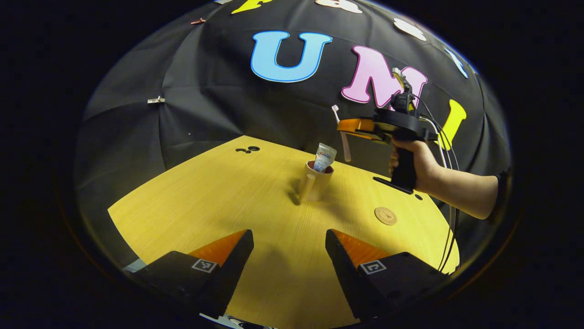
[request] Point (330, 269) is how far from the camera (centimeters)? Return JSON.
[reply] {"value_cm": 20.0}
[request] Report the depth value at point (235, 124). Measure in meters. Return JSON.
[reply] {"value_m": 0.674}
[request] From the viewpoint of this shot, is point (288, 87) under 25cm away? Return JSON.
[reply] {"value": false}
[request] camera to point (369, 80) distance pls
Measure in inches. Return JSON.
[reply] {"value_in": 15.8}
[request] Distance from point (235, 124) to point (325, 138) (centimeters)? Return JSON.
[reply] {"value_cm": 45.1}
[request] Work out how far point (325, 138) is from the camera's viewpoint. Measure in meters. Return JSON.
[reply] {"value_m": 0.616}
